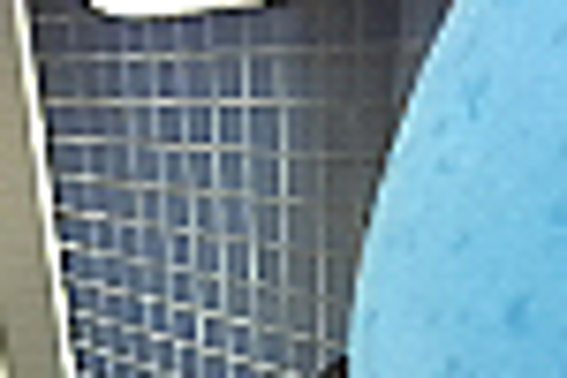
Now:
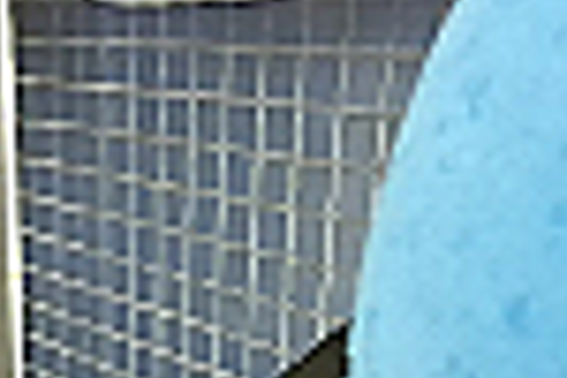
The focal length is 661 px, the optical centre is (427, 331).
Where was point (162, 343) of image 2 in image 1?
[207, 342]
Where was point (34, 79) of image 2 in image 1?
[58, 99]
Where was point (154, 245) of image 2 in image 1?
[188, 250]
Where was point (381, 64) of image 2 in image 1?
[391, 60]
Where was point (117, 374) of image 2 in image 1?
[163, 373]
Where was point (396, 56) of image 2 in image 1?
[404, 52]
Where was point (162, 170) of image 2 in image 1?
[188, 179]
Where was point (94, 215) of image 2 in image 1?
[129, 226]
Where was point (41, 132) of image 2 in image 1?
[71, 147]
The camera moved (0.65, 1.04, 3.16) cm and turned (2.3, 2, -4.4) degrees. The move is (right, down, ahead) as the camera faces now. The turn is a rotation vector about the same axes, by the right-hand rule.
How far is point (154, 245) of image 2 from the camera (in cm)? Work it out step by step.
In image 1: (188, 250)
Lens distortion: small
Corrected for the turn = (188, 250) rotated by (-2.3, -2, 4.4) degrees = (169, 257)
Parallax in x = 169 - 154 = 15 px
Pixels from centre = 169 - 427 = -258 px
Depth = (focal length × move right - pixels from centre × move ahead) / parallax = (661 × 0.65 - (-258) × 3.16) / 15 = (429.65 - (-815.28)) / 15 = 1244.93 / 15 = 83.0 cm
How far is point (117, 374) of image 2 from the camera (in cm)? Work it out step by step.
In image 1: (163, 373)
Lens distortion: small
Corrected for the turn = (163, 373) rotated by (-2.3, -2, 4.4) degrees = (132, 379)
Parallax in x = 132 - 117 = 15 px
Pixels from centre = 132 - 427 = -295 px
Depth = (focal length × move right - pixels from centre × move ahead) / parallax = (661 × 0.65 - (-295) × 3.16) / 15 = (429.65 - (-932.2)) / 15 = 1361.85 / 15 = 90.8 cm
